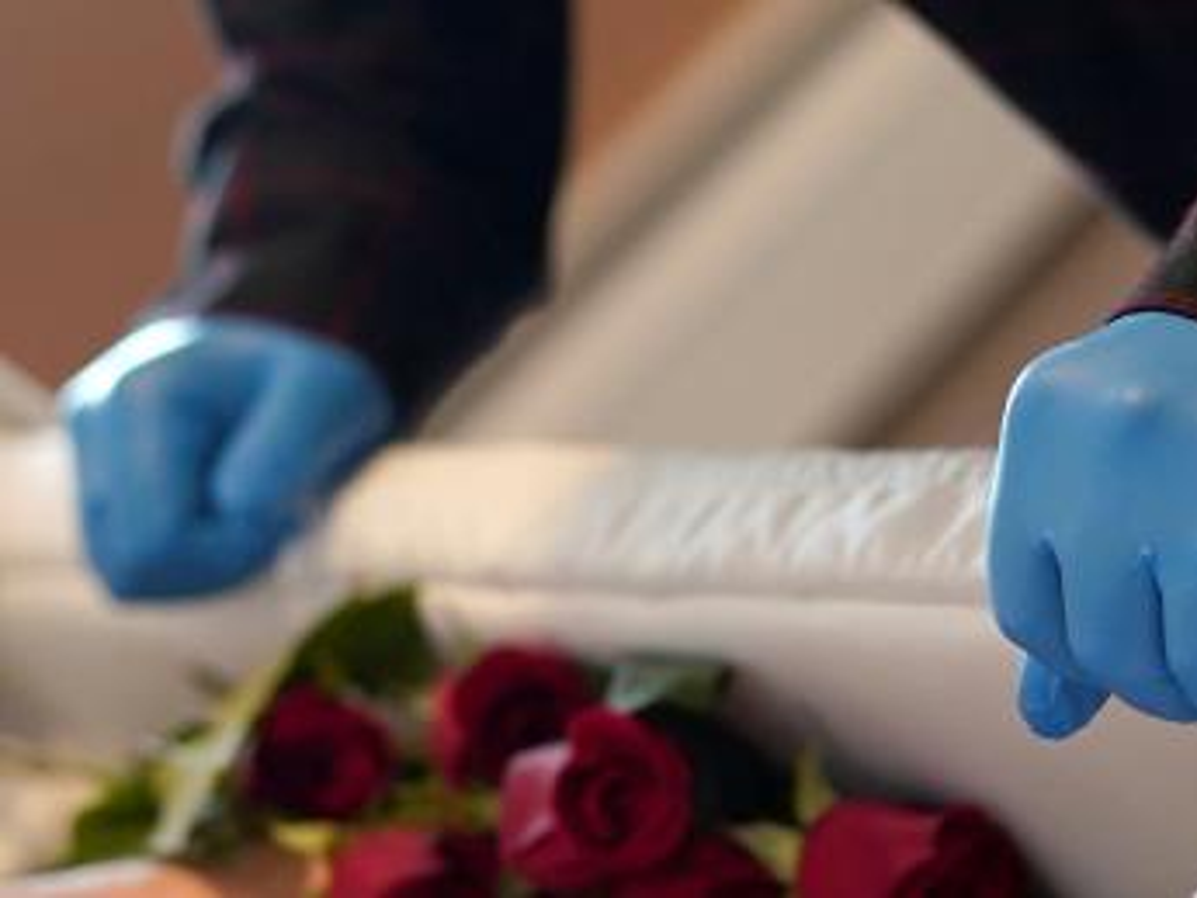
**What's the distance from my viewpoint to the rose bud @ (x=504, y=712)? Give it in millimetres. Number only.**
1098

